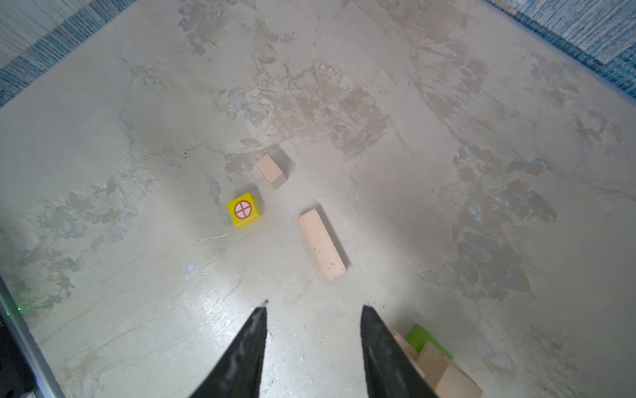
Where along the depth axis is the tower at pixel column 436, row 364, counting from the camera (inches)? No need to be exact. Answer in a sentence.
The tower at pixel column 436, row 364 sits 6 in from the camera.
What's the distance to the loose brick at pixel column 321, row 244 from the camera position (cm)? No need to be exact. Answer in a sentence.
The loose brick at pixel column 321, row 244 sits 25 cm from the camera.
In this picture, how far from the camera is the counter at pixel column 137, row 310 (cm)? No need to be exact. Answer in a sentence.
Relative to the camera, the counter at pixel column 137, row 310 sits at a depth of 26 cm.
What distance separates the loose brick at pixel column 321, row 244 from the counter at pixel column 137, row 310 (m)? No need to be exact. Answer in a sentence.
The direct distance between the loose brick at pixel column 321, row 244 and the counter at pixel column 137, row 310 works out to 0.23 m.
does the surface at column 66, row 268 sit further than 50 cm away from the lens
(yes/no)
no
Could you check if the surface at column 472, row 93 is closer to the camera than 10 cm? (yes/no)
no
